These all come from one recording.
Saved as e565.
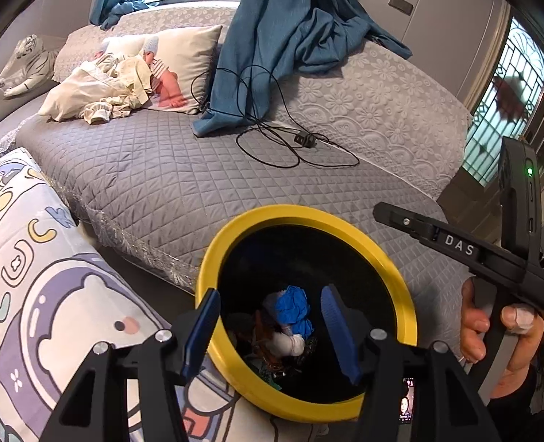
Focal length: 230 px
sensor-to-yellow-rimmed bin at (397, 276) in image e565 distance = 27.9 centimetres.
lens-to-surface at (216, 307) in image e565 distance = 11.1 centimetres.
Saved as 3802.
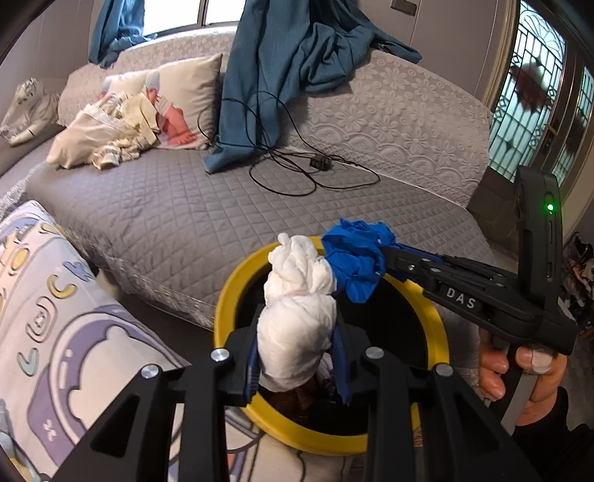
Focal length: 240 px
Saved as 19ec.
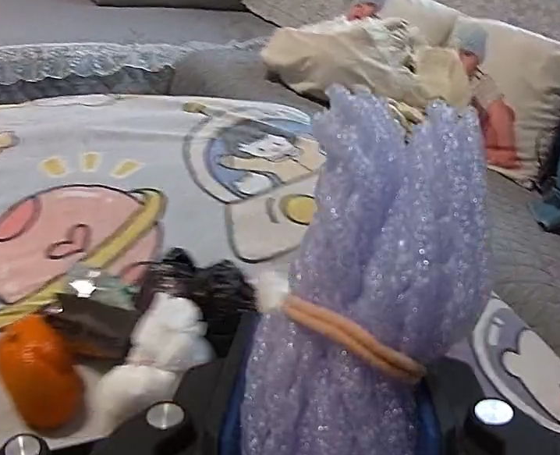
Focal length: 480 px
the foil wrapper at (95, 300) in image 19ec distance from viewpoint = 25.5 centimetres.
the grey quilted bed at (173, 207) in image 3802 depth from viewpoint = 47.0 centimetres.
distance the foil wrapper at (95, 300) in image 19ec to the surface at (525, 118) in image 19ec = 104.2 centimetres.
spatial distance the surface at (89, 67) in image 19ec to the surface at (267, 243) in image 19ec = 109.2 centimetres.
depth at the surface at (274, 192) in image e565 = 48.7 centimetres.
